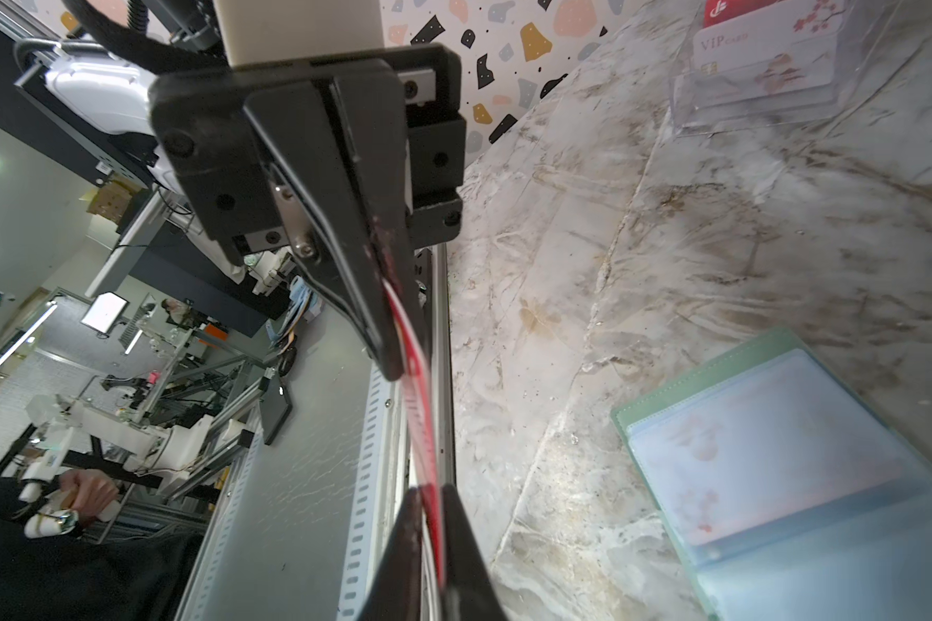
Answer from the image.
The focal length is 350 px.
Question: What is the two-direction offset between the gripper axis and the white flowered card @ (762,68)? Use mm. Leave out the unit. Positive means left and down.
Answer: -249, -115

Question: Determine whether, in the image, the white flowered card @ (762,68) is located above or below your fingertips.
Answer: above

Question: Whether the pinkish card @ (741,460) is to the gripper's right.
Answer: yes

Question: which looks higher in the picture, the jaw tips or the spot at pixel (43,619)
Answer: the jaw tips

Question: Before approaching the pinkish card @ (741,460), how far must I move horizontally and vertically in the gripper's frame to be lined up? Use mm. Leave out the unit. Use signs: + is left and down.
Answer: -157, 57

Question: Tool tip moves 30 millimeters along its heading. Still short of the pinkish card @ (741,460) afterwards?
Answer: yes

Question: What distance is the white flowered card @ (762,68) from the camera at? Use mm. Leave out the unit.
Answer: 261

